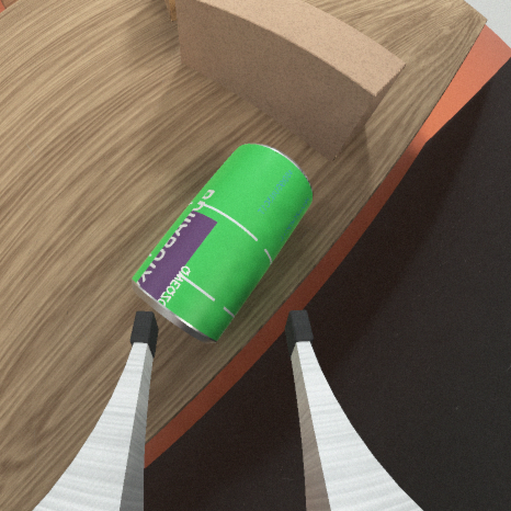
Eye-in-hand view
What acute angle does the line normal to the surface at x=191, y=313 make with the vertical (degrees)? 23
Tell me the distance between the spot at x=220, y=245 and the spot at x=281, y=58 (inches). 6.1
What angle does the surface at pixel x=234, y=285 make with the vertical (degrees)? 47
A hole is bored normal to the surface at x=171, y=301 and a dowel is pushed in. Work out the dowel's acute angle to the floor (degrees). 88
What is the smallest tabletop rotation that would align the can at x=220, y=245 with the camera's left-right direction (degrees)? 56
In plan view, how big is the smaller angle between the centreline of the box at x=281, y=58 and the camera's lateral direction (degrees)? 41
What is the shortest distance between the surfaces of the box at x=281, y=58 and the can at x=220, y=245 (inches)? 2.5
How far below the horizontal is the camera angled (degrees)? 75
